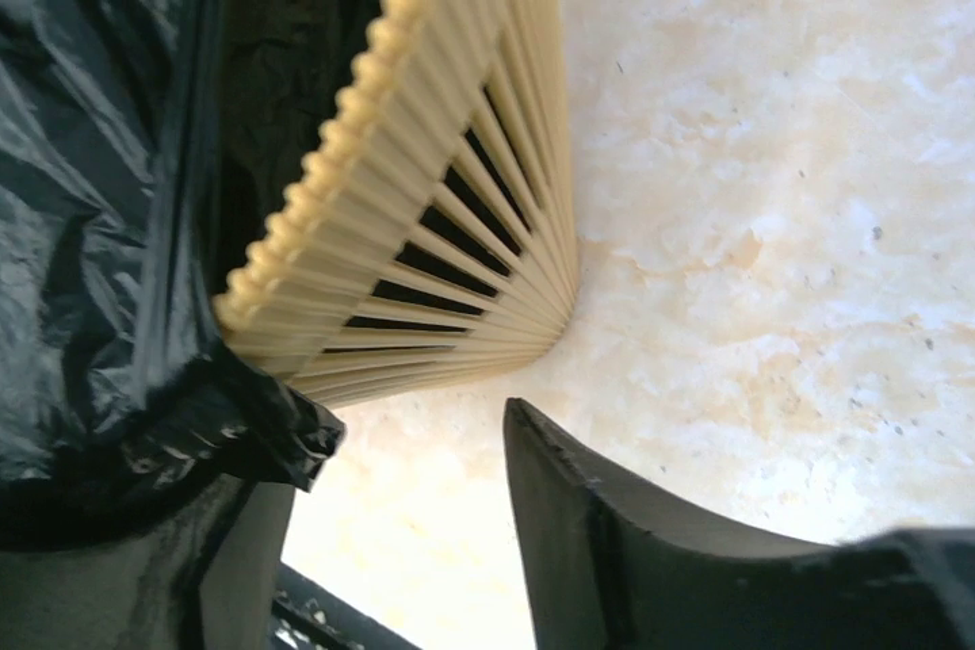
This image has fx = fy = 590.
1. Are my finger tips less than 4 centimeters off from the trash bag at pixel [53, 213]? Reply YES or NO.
NO
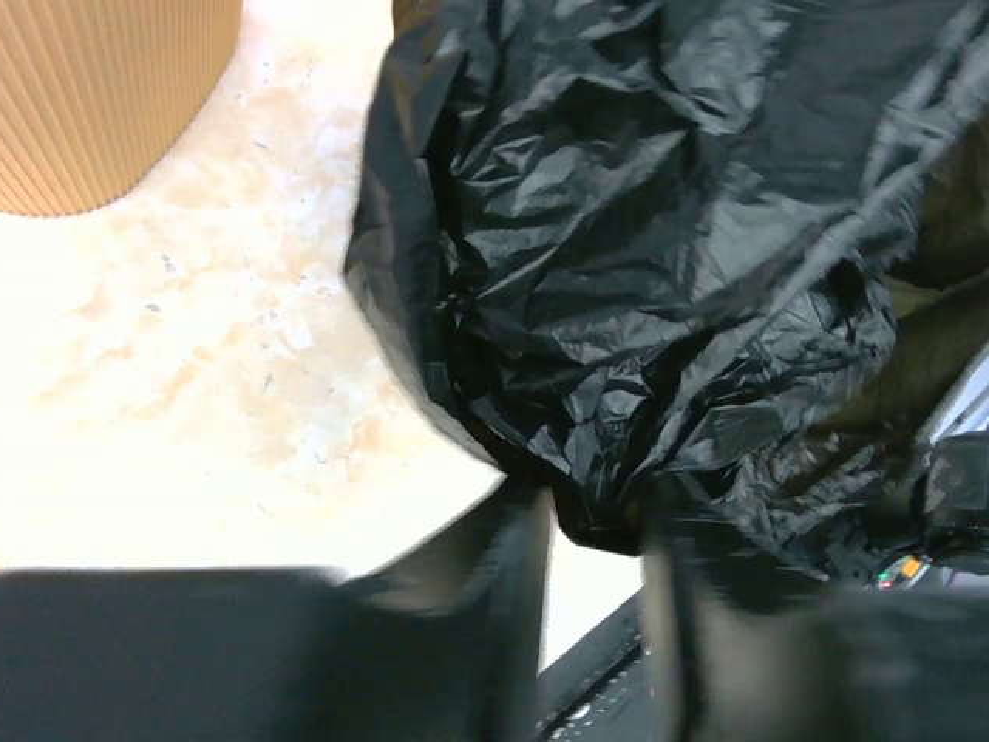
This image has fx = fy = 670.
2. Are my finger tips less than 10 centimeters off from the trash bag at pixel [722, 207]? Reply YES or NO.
YES
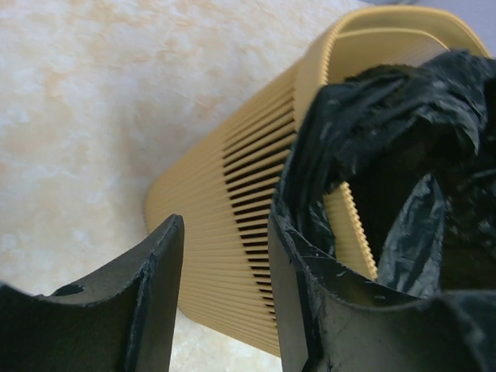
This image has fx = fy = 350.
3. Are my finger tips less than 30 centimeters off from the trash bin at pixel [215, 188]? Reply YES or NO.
YES
